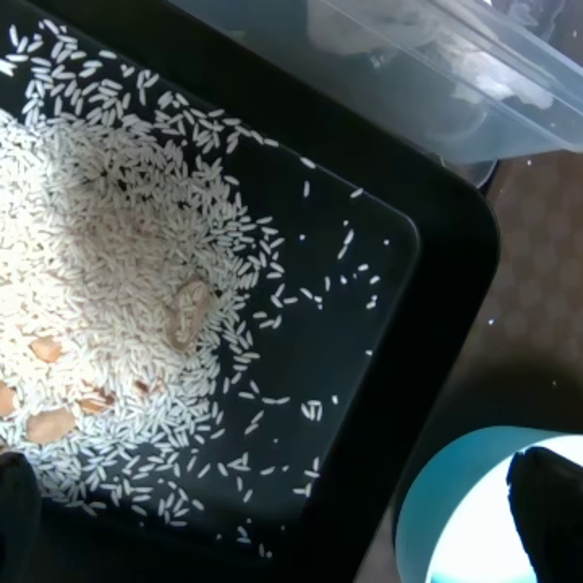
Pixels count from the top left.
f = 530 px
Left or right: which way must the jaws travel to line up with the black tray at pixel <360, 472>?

right

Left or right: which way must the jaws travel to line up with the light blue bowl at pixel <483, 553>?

right

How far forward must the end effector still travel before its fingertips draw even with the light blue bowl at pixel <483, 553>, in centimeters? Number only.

10.3

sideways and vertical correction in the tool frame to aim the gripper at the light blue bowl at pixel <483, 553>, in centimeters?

right 10.5, then down 15.5

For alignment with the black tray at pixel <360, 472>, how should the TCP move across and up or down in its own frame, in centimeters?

right 3.8, then down 9.0

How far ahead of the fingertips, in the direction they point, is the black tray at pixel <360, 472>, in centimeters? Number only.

9.2

